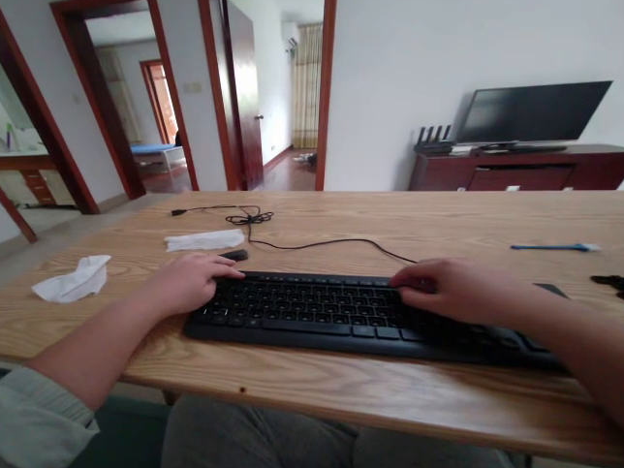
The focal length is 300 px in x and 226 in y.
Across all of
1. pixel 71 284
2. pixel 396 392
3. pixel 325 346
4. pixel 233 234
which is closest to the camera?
pixel 396 392

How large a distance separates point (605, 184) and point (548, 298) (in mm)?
2681

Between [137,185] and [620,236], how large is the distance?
3428mm

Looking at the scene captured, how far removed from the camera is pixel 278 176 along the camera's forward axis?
5.321m

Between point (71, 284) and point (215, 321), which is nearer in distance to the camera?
point (215, 321)

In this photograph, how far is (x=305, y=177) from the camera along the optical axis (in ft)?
15.377

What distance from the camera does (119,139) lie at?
2.663 metres

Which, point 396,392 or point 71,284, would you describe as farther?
point 71,284

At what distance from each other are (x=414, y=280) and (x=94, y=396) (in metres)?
0.358

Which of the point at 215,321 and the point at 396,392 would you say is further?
the point at 215,321

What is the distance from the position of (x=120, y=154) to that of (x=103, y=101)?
0.578 metres

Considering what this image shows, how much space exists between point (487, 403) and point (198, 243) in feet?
1.549

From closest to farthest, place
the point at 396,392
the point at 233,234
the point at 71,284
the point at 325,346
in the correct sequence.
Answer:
the point at 396,392
the point at 325,346
the point at 71,284
the point at 233,234

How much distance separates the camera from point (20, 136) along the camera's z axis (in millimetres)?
2664

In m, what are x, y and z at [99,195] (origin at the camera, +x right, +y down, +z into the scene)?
(-2.078, -0.518, 2.655)

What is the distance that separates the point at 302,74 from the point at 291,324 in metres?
6.384

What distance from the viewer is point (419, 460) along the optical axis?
0.397 meters

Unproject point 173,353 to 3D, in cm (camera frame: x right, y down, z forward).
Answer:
(-14.5, 16.8, 28.2)

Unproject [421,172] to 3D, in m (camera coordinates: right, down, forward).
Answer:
(0.734, -0.554, 2.357)

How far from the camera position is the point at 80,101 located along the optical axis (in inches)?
89.15

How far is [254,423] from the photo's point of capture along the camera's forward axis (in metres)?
0.421

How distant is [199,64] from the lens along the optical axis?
7.374ft

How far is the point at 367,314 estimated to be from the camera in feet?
1.144
